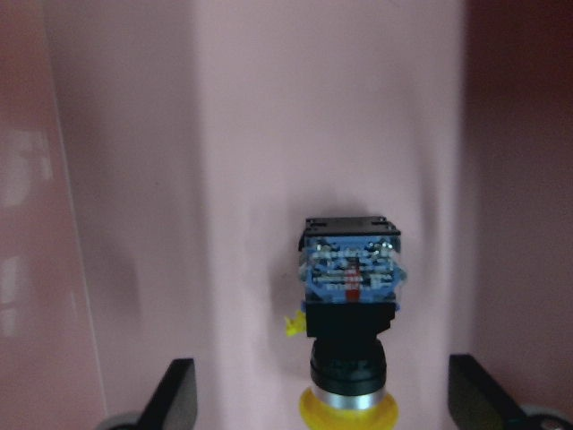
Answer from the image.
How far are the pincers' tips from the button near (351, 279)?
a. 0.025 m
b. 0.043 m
b
